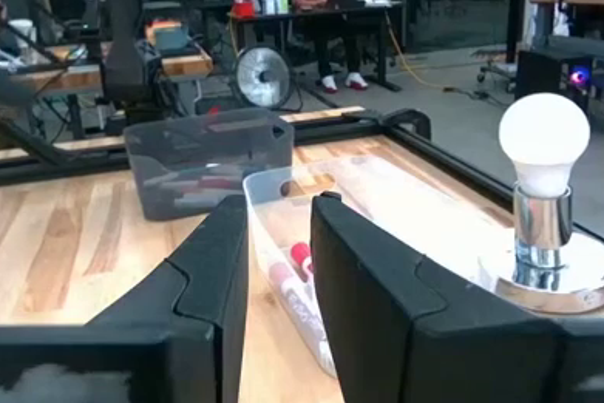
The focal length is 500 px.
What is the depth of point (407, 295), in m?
0.06
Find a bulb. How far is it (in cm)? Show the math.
Position in the image: (542, 124)
Edge pixels: (519, 184), (561, 97)
Apparent size = √((561 − 519)² + (184 − 97)²) = 97 px
Physical size ≈ 7.1 cm
Depth = focal length × physical size / apparent size = 500 × 7.1 / 97 = 36.6 cm
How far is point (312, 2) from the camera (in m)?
3.66
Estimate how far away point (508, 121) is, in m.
0.38
